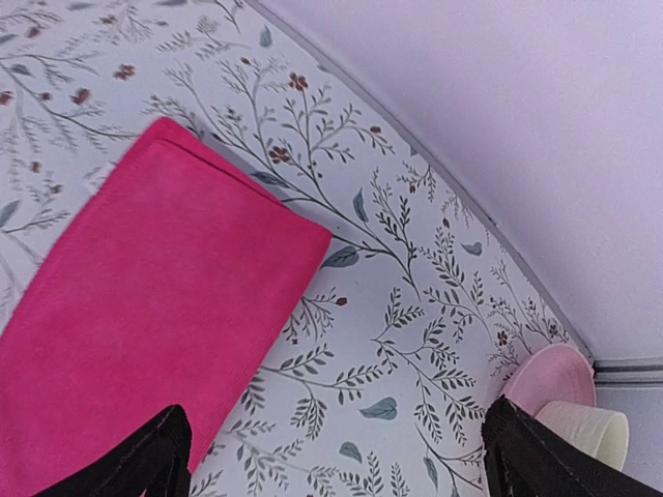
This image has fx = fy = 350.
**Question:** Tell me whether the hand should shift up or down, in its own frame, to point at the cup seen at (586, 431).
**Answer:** Down.

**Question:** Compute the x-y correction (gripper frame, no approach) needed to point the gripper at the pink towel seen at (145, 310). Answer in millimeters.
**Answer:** Left 115 mm, down 30 mm.

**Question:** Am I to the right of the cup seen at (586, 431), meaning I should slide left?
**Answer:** No.

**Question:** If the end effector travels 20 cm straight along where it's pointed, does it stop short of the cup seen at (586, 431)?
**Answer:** No.

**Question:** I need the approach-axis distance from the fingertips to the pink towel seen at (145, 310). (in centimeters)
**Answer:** 10 cm.

